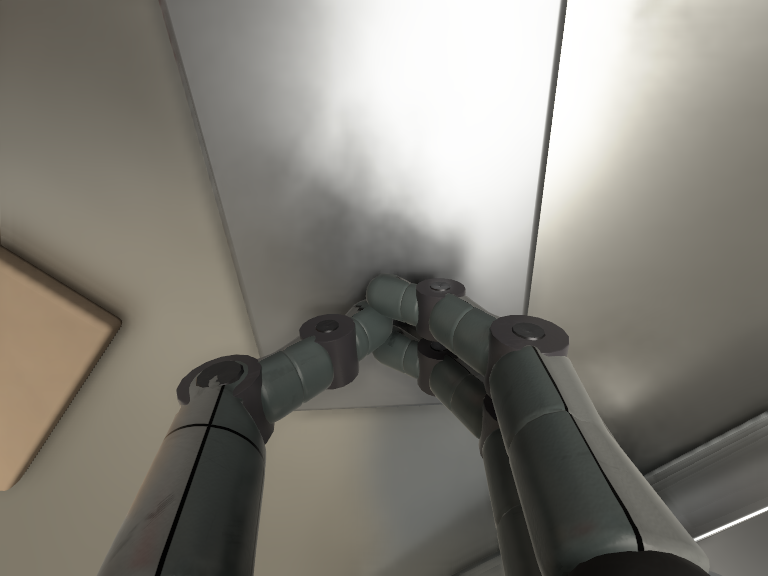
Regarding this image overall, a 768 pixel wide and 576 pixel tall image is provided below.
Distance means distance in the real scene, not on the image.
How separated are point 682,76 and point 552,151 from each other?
0.143 feet

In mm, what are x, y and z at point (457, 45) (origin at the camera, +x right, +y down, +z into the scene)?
(22, -72, 95)

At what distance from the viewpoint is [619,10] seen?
0.097m

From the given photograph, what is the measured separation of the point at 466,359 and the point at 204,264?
11.2 cm

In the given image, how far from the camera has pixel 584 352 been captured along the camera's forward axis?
14.8 cm

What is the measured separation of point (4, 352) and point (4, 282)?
0.038 m

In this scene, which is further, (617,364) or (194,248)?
(617,364)

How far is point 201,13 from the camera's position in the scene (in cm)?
9.2

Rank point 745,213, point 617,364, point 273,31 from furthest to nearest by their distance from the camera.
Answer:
point 617,364, point 745,213, point 273,31

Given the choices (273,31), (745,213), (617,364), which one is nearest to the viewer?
(273,31)

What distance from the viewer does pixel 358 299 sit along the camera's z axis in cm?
13.0

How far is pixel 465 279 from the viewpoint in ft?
0.412

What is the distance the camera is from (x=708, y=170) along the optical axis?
4.53 inches

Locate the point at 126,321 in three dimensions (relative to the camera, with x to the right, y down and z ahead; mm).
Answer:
(-118, 15, 145)

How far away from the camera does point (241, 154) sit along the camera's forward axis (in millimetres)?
108

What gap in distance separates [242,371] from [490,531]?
0.701 feet

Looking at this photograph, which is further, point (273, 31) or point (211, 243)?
point (211, 243)

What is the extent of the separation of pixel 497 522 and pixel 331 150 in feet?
0.368

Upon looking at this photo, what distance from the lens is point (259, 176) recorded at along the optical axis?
0.363 feet

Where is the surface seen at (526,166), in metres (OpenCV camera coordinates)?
(0.049, -0.042, 0.108)

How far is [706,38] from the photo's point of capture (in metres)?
0.099

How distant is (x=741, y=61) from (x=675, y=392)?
0.459 feet

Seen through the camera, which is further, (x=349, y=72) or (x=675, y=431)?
(x=675, y=431)
